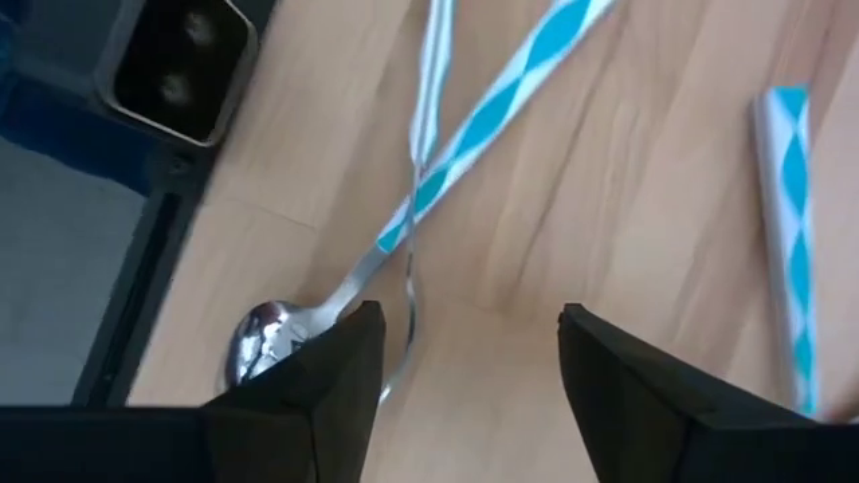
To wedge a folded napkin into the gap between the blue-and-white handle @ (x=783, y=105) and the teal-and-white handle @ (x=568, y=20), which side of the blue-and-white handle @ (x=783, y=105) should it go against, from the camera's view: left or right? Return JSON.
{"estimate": "left"}
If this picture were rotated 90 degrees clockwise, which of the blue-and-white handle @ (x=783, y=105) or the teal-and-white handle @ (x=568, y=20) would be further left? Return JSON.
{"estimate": "the blue-and-white handle"}
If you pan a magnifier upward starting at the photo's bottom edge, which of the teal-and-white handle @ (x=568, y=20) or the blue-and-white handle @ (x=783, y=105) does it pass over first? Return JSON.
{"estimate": "the blue-and-white handle"}
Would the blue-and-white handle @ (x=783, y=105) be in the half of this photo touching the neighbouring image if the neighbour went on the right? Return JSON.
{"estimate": "yes"}
